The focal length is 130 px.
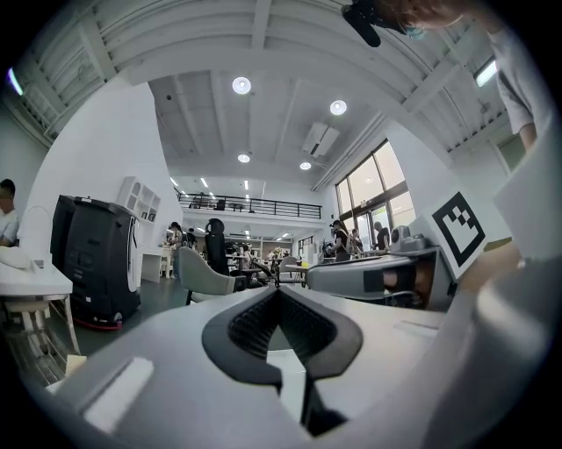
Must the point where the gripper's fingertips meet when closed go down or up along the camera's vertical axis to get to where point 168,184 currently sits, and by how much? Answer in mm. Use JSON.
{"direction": "up", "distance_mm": 1020}

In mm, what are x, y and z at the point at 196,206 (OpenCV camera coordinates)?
(-3984, -715, 6065)

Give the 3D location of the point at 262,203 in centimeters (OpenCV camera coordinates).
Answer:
(-70.8, -93.0, 684.6)

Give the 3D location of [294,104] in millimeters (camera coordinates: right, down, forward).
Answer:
(684, -4187, 3840)

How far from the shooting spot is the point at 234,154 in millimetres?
6429

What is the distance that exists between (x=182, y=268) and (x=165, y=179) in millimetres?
3309

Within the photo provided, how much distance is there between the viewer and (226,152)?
250.69 inches

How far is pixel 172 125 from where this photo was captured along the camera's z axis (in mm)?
4247

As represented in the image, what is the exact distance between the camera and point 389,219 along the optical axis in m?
3.286

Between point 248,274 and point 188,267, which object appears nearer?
point 188,267

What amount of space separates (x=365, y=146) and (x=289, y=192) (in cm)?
425.7

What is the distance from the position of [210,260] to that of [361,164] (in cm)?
596.2

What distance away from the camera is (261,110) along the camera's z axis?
417.2 centimetres

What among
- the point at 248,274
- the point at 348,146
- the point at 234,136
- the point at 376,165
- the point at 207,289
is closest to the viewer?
the point at 207,289

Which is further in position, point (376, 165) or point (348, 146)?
point (348, 146)

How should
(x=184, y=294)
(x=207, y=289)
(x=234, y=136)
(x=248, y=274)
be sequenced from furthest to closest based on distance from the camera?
1. (x=234, y=136)
2. (x=184, y=294)
3. (x=248, y=274)
4. (x=207, y=289)

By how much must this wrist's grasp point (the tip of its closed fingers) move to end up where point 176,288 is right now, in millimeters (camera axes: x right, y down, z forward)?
(-1897, 1260, 1915)

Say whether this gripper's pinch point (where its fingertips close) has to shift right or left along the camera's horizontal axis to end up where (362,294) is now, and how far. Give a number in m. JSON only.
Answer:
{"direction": "right", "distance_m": 0.072}

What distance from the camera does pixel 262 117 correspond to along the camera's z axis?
450.5 centimetres

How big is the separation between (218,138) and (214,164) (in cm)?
131.7

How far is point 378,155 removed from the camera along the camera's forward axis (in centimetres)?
372.7

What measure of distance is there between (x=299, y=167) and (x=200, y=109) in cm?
544.9

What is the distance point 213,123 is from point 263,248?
6.442m

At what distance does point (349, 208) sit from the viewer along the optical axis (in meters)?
5.235

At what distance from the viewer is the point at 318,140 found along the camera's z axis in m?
4.176

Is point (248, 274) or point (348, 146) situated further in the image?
point (348, 146)

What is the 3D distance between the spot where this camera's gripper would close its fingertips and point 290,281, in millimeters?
1872
